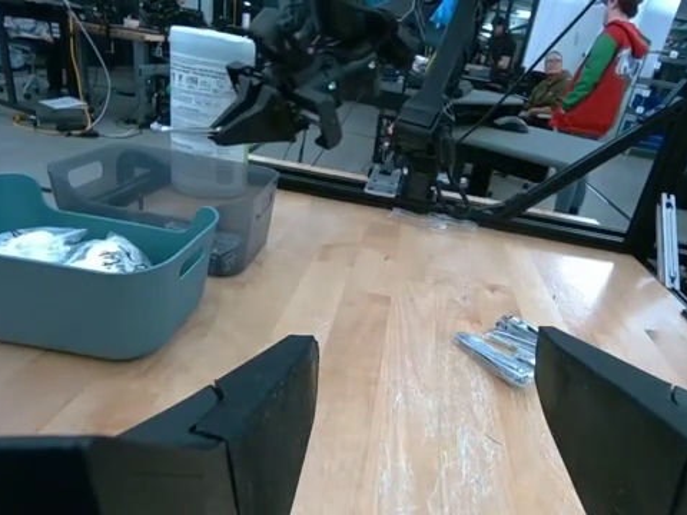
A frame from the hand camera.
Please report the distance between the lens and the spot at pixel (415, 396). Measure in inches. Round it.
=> 13 inches
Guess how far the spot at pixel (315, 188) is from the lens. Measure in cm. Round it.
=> 75 centimeters
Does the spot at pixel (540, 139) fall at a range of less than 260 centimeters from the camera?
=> Yes
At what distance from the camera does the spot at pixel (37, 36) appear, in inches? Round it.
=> 150 inches
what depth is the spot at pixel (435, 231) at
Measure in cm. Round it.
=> 67 centimeters
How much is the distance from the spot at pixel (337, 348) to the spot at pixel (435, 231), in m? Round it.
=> 0.33 meters
